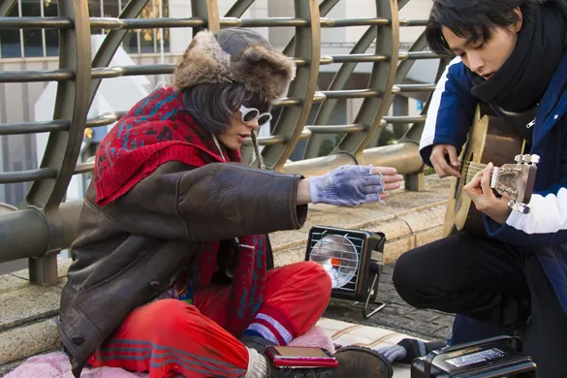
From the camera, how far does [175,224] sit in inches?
110

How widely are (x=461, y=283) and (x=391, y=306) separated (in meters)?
0.89

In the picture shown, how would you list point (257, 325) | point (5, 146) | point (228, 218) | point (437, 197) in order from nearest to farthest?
1. point (228, 218)
2. point (257, 325)
3. point (437, 197)
4. point (5, 146)

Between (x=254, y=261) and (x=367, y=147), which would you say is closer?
(x=254, y=261)

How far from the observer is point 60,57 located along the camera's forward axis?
3472 millimetres

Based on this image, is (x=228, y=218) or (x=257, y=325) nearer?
(x=228, y=218)

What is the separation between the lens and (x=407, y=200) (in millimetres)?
5417

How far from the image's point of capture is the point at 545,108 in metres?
2.83

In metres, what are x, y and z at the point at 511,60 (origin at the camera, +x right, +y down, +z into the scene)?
(0.72, -0.41, 2.85)

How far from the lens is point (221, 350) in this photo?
2898 mm

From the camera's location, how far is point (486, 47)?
289cm

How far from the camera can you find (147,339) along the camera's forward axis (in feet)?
9.36

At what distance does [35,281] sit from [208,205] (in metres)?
1.32

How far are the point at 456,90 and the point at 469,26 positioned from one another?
581 millimetres

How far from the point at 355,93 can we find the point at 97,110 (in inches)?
410

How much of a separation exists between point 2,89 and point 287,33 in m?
16.1

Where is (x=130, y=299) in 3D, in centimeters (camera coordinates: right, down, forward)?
(-48, 34, 287)

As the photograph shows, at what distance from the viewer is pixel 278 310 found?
333 cm

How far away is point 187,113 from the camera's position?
9.65 feet

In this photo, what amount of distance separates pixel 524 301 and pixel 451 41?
1025 mm

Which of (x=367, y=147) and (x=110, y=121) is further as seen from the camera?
(x=367, y=147)

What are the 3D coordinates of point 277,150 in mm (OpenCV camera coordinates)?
(-29, -197, 4676)

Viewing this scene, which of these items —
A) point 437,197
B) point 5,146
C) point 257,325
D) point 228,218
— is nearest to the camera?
point 228,218
